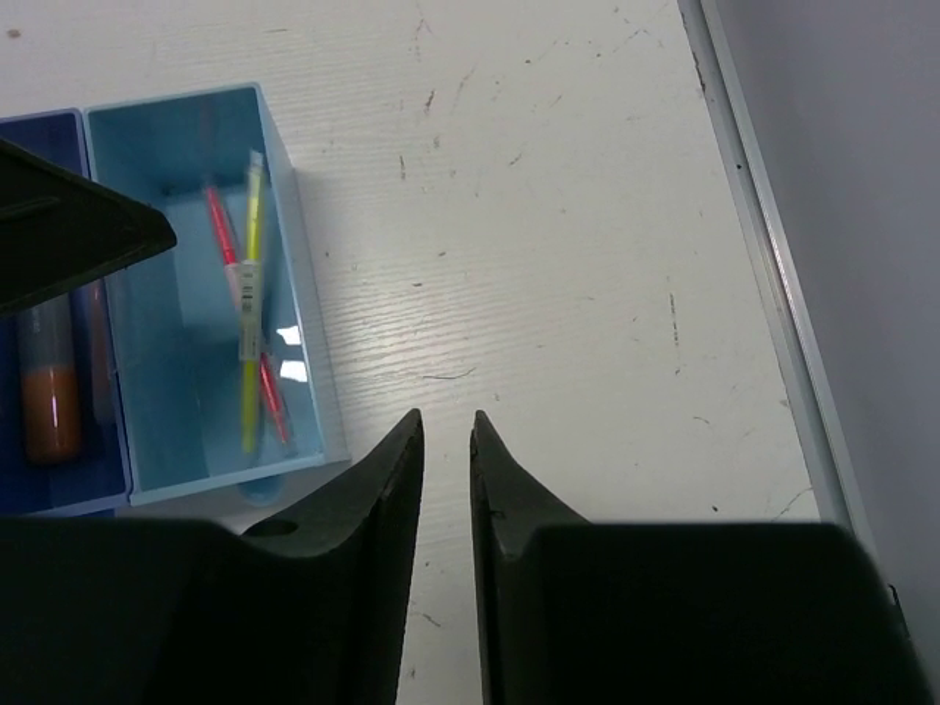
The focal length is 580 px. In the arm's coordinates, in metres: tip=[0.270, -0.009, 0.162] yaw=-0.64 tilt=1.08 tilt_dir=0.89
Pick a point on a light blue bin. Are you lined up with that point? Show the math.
Light blue bin: pixel (154, 150)
Spot straight below the gripper: (440, 450)
Gap right in the image ≈ -0.138 m
Gap up in the image ≈ 0.137 m
Image right, in the arm's axes = (cos(yaw), sin(yaw)) = (cos(-0.64), sin(-0.64)) = (0.802, -0.597)
Image up, in the arm's axes = (-sin(yaw), cos(yaw)) = (0.597, 0.802)
Move = gap right × image right + gap up × image up = -0.138 × (0.802, -0.597) + 0.137 × (0.597, 0.802) = (-0.029, 0.192) m
Target = tip + move = (0.270, -0.009) + (-0.029, 0.192) = (0.241, 0.183) m
Length of the move = √((-0.029)² + 0.192²) = 0.194 m
Lined up (within 0.02 m)? 0.194 ≥ 0.02, so no
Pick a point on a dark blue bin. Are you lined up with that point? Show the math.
Dark blue bin: pixel (93, 483)
Spot straight below the gripper: (440, 450)
Gap right in the image ≈ -0.168 m
Gap up in the image ≈ -0.018 m
Image right, in the arm's axes = (cos(yaw), sin(yaw)) = (cos(-0.64), sin(-0.64)) = (0.802, -0.597)
Image up, in the arm's axes = (-sin(yaw), cos(yaw)) = (0.597, 0.802)
Move = gap right × image right + gap up × image up = -0.168 × (0.802, -0.597) + (-0.018) × (0.597, 0.802) = (-0.145, 0.086) m
Target = tip + move = (0.270, -0.009) + (-0.145, 0.086) = (0.125, 0.077) m
Length of the move = √((-0.145)² + 0.086²) = 0.169 m
Lined up (within 0.02 m)? 0.169 ≥ 0.02, so no
